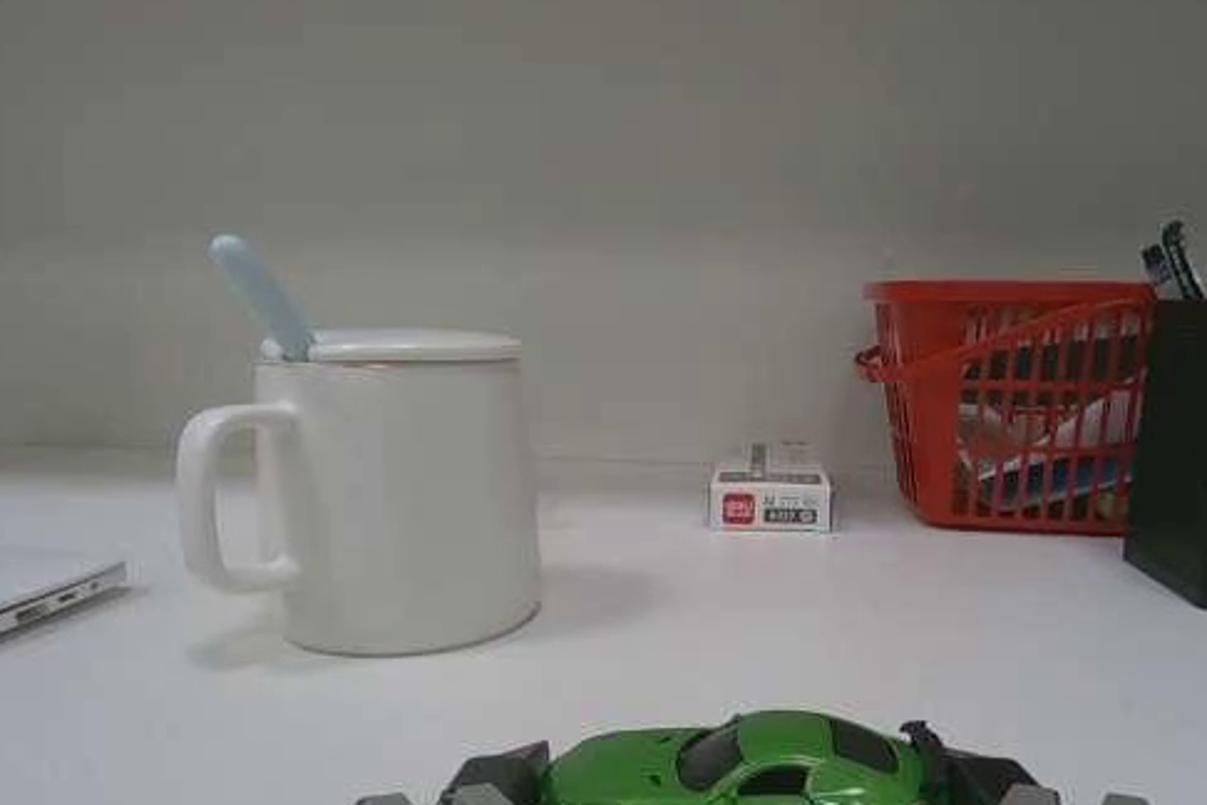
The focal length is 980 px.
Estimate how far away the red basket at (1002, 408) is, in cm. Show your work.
True size ≈ 11.4 cm
Edges: (998, 527), (1007, 281)
Size in pixels = √((1007 - 998)² + (527 - 281)²) = 246 px
Distance = focal length · true size / size in pixels = 980 · 11.4 / 246 = 45.4 cm
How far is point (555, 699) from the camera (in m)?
0.269
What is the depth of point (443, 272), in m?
0.634
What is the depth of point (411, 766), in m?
0.230
